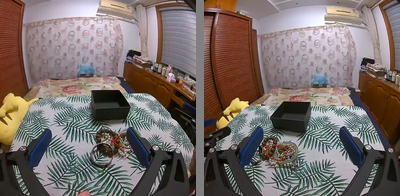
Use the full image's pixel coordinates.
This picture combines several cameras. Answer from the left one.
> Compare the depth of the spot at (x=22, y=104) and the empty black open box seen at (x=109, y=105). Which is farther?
spot at (x=22, y=104)
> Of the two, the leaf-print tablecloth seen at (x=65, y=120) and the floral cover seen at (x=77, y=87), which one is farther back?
floral cover
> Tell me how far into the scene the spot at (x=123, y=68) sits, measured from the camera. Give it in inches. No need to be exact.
91
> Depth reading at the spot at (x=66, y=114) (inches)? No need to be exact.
13
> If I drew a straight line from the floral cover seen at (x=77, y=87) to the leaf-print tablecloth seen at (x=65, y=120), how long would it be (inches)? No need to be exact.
38
